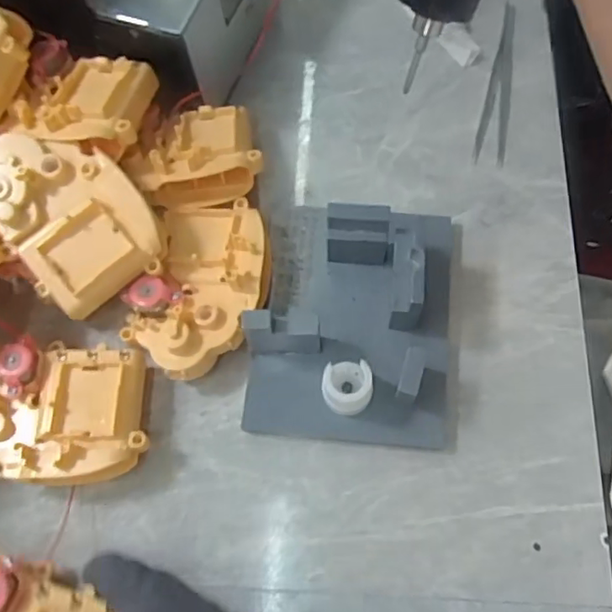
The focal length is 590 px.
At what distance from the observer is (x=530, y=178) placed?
0.372 metres

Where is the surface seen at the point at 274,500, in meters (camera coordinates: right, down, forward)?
(-0.016, 0.102, 0.308)

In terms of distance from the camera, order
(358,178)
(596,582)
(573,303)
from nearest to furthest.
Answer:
(596,582), (573,303), (358,178)

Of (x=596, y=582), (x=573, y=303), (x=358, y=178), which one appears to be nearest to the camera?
(x=596, y=582)

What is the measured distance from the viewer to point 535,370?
324mm

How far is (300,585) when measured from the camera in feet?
0.961

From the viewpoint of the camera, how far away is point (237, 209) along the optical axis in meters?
0.346

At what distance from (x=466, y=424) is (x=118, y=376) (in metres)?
0.187

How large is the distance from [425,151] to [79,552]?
309 millimetres

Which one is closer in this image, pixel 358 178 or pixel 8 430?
pixel 8 430

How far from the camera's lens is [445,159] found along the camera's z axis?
1.250 ft

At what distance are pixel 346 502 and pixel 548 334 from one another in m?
0.148

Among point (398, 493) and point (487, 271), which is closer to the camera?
point (398, 493)

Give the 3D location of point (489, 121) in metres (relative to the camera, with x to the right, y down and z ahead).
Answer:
(0.120, -0.120, 0.387)

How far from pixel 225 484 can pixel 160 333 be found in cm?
8.8

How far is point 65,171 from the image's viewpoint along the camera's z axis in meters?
0.316

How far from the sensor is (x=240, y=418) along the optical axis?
1.069 feet

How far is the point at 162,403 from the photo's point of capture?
33.3 cm

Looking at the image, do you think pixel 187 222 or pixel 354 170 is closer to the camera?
pixel 187 222

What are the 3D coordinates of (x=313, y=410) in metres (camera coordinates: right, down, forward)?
(0.004, 0.057, 0.321)

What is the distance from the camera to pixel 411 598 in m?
0.289

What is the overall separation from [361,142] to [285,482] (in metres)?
0.219

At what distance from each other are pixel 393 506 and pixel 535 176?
8.72 inches
